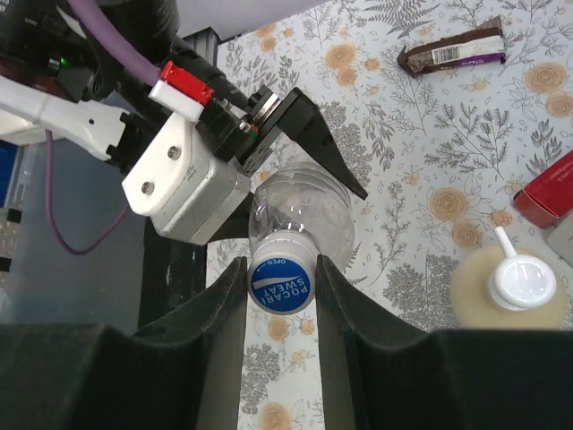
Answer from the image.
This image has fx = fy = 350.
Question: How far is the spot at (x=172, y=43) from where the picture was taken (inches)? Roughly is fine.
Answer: About 8 inches

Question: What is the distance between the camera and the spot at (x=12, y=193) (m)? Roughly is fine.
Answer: About 0.82 metres

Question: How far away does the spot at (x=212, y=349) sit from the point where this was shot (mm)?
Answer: About 63 millimetres

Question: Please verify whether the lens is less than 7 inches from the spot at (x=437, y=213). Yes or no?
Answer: No

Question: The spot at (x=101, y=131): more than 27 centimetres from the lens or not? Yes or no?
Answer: Yes

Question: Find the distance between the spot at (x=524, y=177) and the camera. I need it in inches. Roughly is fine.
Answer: About 15 inches

